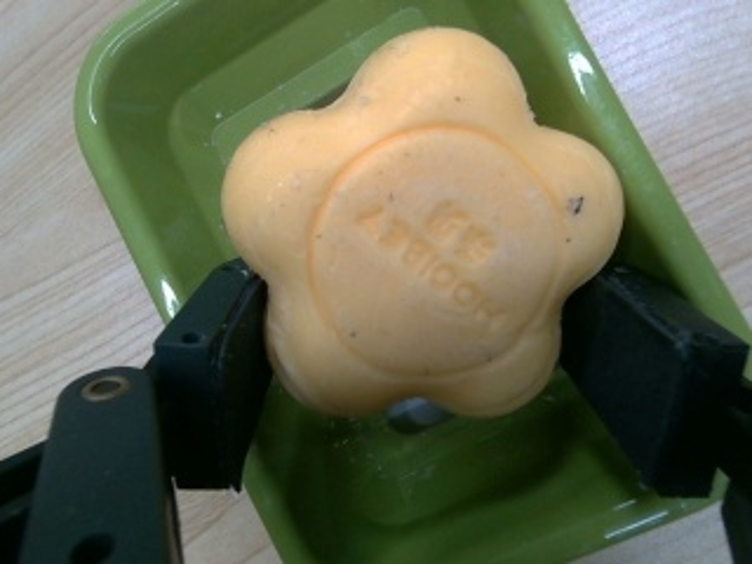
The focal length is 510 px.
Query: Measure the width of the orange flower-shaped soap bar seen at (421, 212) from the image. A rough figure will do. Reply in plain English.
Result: 5cm
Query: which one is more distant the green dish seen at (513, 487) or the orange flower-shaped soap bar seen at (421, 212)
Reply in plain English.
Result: The green dish is the more distant one.
